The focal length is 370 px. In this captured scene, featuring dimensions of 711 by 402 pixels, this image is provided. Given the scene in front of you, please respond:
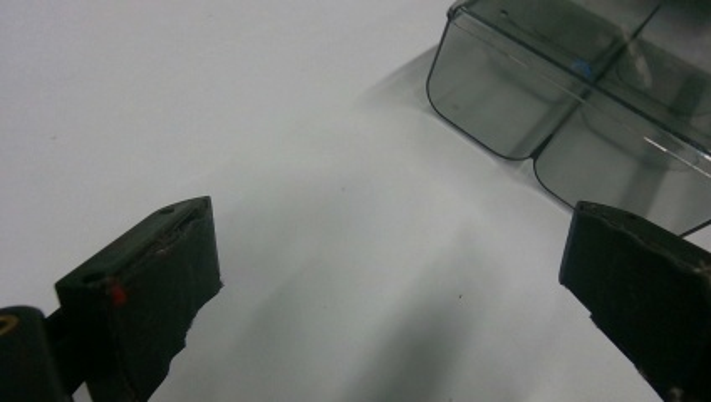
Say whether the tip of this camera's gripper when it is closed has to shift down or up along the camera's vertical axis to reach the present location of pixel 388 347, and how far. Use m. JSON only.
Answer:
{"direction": "down", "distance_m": 0.040}

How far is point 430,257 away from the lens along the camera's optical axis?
0.453 ft

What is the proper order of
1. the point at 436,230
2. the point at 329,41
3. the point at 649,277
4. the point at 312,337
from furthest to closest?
1. the point at 329,41
2. the point at 436,230
3. the point at 312,337
4. the point at 649,277

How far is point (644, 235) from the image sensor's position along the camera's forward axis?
0.071 metres

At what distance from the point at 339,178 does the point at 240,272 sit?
0.055 metres

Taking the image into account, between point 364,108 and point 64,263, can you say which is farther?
point 364,108

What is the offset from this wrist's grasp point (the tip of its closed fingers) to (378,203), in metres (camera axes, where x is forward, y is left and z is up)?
(0.034, 0.001, 0.007)

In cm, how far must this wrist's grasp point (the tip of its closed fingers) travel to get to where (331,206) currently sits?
3.6

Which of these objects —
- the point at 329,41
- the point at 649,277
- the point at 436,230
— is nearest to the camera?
the point at 649,277

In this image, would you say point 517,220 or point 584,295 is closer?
point 584,295

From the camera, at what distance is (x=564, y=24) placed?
23.9cm

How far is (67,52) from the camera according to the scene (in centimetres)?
16.9

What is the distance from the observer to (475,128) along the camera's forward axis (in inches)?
6.76

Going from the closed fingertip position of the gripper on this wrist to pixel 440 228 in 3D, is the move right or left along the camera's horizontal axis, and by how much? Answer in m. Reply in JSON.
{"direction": "right", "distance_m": 0.024}

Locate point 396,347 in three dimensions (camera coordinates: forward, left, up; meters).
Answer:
(0.118, -0.013, -0.048)

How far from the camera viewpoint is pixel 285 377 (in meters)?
0.109

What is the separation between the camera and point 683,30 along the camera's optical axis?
23.9cm

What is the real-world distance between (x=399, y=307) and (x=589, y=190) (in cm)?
9.9

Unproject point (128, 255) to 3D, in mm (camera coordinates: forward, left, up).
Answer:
(61, 38, -9)

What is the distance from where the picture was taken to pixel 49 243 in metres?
0.120

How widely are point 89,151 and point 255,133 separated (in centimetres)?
6.4

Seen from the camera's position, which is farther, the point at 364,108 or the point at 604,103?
the point at 364,108

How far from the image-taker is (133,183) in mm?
137

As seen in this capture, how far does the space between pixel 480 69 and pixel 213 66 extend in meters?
0.125

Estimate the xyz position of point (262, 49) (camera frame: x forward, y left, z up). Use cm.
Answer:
(19.0, 4.9, 8.0)

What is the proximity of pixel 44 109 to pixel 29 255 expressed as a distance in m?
0.068

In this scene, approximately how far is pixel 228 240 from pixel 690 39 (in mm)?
310
